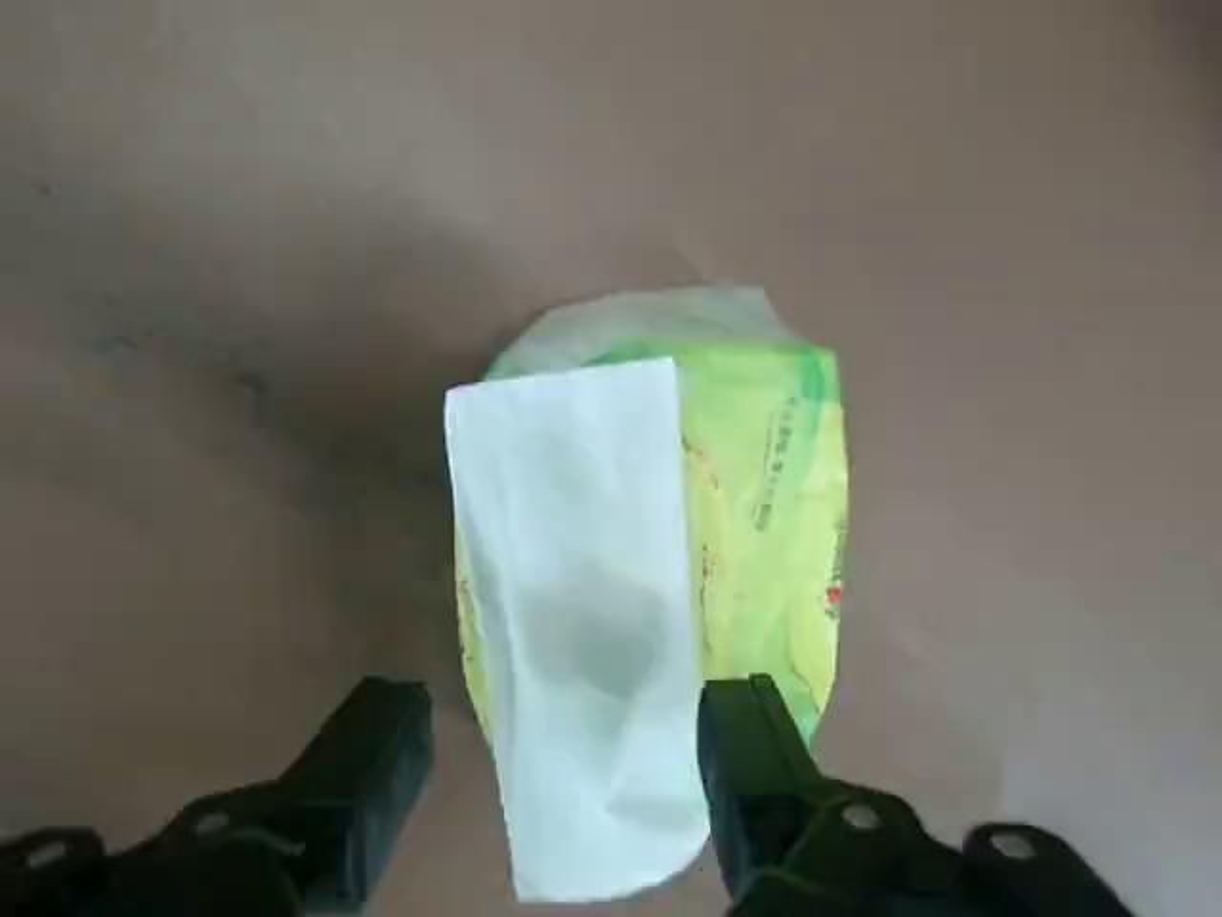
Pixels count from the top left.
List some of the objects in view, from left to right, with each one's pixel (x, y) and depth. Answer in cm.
1. white paper tissue: [569, 509]; 16.4 cm
2. green plastic tissue pack: [762, 411]; 18.2 cm

